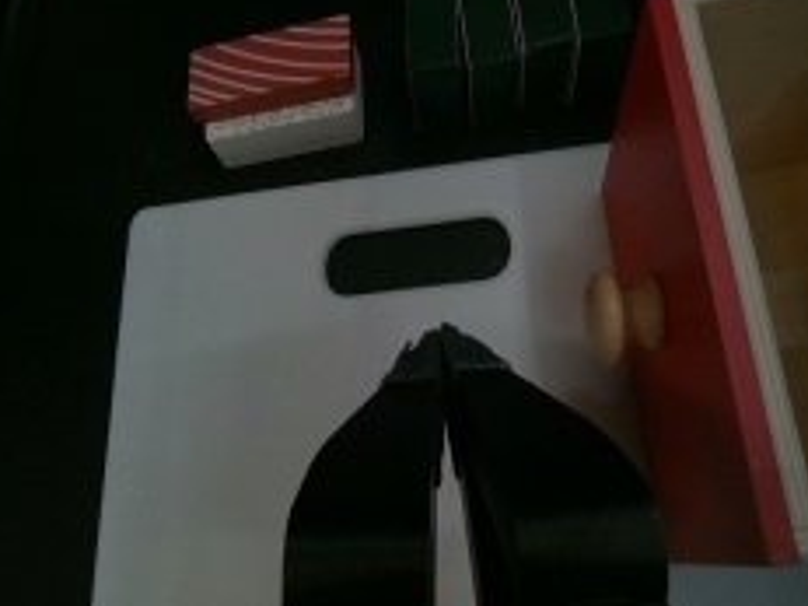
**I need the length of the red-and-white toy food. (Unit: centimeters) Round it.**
about 8 cm

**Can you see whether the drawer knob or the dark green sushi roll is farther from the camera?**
the dark green sushi roll

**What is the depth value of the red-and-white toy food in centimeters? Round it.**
about 26 cm

